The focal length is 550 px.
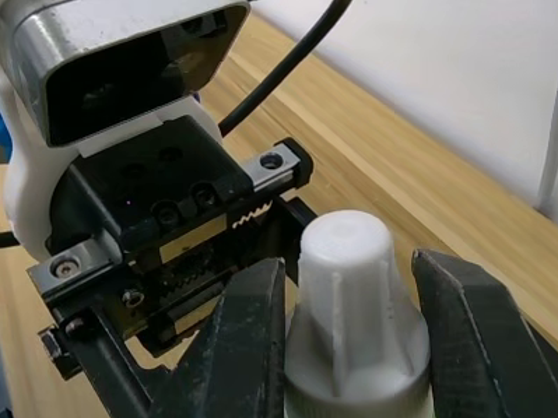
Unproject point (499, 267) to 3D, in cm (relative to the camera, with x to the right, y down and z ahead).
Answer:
(11.0, 2.9, 26.5)

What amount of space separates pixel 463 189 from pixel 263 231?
185mm

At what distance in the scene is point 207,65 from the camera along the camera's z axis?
126 millimetres

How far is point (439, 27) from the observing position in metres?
0.320

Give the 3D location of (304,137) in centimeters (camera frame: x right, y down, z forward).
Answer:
(1.7, -4.7, 36.4)

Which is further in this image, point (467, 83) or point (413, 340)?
point (467, 83)

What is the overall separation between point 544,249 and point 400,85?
170 mm

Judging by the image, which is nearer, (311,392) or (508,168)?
(311,392)

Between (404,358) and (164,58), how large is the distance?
0.075 m

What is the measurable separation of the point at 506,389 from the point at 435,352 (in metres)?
0.025

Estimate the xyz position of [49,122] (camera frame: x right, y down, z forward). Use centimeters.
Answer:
(-4.4, -1.7, 10.8)

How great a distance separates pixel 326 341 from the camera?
0.085m

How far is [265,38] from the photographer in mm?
471

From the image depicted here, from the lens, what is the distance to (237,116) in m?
0.193

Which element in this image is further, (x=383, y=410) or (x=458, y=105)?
(x=458, y=105)

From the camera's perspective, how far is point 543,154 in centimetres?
29.3

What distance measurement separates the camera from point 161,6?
0.310 ft

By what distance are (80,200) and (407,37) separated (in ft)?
0.912

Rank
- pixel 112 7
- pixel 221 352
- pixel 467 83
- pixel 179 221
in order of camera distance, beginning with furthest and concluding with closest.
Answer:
pixel 467 83 → pixel 179 221 → pixel 112 7 → pixel 221 352

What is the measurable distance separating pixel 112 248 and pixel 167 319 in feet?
0.100

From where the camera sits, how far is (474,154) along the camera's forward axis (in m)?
0.347

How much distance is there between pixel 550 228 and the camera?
0.902 feet

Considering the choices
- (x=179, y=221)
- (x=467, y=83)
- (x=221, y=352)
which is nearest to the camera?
(x=221, y=352)
